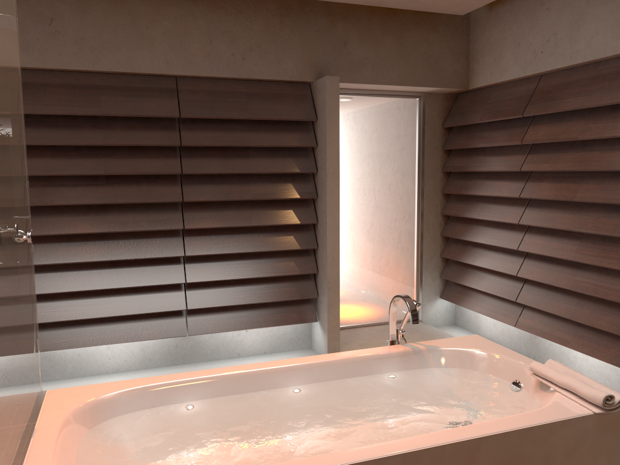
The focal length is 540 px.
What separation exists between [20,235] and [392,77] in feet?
10.3

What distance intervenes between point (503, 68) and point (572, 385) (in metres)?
2.76

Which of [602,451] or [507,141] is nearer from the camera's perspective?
[602,451]

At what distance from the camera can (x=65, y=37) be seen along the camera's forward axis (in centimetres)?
339

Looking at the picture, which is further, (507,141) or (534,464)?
(507,141)

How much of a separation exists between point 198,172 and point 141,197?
1.35ft

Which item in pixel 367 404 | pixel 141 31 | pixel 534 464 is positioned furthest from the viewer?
pixel 141 31

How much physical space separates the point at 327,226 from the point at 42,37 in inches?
86.9

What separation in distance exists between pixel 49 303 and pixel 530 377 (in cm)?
291

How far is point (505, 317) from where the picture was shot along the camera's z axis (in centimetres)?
403

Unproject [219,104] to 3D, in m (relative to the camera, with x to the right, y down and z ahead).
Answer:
(-0.63, -0.89, 3.73)

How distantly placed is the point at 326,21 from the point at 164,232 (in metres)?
1.94

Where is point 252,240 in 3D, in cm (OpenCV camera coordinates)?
(-42, 6, 391)

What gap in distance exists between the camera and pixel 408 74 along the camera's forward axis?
4229mm

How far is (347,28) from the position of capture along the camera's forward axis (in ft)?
13.2

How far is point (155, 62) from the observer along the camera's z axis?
11.8 ft

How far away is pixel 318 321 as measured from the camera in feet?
13.5

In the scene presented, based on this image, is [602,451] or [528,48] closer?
[602,451]

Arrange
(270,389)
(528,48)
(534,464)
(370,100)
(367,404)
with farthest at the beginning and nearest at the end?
(370,100)
(528,48)
(270,389)
(367,404)
(534,464)

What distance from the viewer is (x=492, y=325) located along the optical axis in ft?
14.5

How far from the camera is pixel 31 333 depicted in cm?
191

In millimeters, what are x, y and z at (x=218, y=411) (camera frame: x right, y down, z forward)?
(-354, 695, 2086)

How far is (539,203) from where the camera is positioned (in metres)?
3.74
